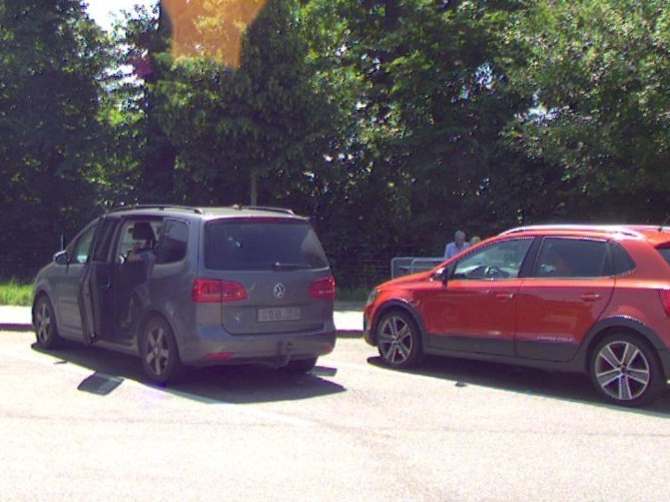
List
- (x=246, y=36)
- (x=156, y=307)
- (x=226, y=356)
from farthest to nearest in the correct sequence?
(x=246, y=36), (x=156, y=307), (x=226, y=356)

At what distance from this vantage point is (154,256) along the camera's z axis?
953cm

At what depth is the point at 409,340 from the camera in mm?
10643

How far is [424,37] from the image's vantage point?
26.4m

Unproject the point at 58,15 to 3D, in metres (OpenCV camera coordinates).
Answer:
(-7.22, -5.98, 25.11)

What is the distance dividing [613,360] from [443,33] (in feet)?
60.4

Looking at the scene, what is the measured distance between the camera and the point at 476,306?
10031 millimetres

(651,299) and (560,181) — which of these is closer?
(651,299)

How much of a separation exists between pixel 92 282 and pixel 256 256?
1563 millimetres

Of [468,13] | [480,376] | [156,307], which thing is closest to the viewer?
[156,307]

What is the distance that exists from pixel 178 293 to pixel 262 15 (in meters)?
10.6

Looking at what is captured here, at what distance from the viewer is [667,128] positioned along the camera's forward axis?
1875 centimetres

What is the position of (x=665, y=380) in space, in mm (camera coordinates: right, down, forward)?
(2600, 998, 8732)

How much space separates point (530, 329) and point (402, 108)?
18.9m

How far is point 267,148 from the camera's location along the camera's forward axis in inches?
729

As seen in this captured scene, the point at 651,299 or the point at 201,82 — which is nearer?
the point at 651,299

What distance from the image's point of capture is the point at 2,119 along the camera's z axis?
24.8 m

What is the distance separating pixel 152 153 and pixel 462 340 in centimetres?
1759

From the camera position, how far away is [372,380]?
9589 millimetres

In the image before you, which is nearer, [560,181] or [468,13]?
[560,181]

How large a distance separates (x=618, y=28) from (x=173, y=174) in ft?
49.3

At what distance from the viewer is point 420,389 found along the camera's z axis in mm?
9139

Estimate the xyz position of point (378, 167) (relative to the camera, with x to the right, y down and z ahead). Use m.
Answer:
(1.02, -2.01, 25.22)
